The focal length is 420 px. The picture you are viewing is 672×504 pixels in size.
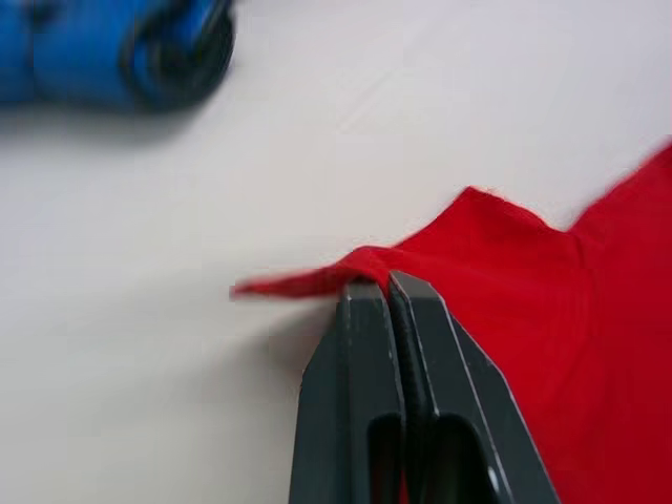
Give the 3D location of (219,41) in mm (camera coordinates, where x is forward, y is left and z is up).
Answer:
(227, 64, 116)

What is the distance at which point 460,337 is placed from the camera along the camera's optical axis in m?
0.066

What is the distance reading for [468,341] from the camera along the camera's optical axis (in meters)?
0.066

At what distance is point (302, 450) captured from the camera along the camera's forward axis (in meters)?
0.055

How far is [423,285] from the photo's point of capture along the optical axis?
0.262ft

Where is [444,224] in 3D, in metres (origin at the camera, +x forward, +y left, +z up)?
(0.159, -0.042, 0.010)

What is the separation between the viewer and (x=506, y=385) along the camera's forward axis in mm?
61

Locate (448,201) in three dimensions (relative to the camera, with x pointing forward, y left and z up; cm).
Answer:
(16.7, -4.5, 2.0)

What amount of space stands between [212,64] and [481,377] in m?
0.224

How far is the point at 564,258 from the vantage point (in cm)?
14.1

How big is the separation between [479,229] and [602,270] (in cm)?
4.3

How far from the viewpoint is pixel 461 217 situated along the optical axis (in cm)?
15.9

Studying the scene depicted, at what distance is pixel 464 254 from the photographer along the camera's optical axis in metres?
0.146

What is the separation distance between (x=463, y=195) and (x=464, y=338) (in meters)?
0.109

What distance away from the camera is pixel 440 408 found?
0.181ft

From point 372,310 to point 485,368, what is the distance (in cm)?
2.0

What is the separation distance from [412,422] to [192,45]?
217 millimetres
